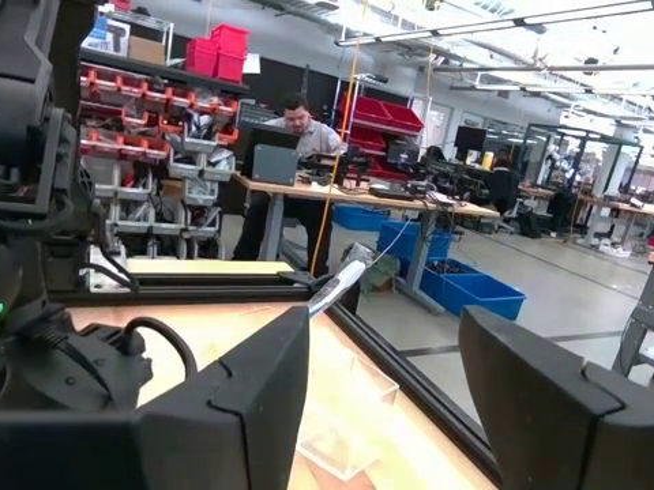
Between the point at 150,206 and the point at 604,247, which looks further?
the point at 604,247

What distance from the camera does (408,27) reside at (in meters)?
5.026

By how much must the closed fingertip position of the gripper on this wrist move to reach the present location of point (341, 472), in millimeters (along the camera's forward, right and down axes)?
(274, -2, 181)

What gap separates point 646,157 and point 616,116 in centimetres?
61.8

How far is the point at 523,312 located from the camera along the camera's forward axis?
3322mm

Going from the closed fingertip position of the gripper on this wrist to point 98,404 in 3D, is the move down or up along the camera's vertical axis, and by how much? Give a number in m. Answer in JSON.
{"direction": "down", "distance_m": 0.066}

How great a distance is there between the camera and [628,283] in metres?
4.681

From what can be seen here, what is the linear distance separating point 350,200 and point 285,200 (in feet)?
1.527

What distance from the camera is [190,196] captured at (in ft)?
7.258

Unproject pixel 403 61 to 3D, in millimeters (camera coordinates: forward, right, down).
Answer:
(5334, 940, -2237)

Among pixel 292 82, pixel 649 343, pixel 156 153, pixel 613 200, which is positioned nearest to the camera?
pixel 156 153

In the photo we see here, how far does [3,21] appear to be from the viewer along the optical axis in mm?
237

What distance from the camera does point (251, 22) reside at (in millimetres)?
4685

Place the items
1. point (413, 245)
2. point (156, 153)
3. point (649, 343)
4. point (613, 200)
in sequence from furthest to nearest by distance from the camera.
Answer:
point (613, 200), point (413, 245), point (649, 343), point (156, 153)

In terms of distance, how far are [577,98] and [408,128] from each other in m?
2.535

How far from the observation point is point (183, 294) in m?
0.636

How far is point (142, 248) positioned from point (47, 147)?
2.126 m

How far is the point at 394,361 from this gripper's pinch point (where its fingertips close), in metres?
0.477

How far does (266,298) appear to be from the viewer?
0.697 m

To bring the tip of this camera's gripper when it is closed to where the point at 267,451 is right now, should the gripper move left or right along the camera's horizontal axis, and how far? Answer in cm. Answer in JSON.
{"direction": "left", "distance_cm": 2.3}

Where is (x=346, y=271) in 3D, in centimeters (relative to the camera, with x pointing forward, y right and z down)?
(45.1, 2.0, 2.7)

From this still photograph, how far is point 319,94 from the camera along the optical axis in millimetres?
4974

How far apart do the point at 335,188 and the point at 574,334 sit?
205.3cm

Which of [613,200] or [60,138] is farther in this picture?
[613,200]

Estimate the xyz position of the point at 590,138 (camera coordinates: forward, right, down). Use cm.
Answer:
(535.0, 329.0, -133.6)

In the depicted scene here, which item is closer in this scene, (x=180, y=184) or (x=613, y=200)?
(x=180, y=184)

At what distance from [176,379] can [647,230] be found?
21.093 ft
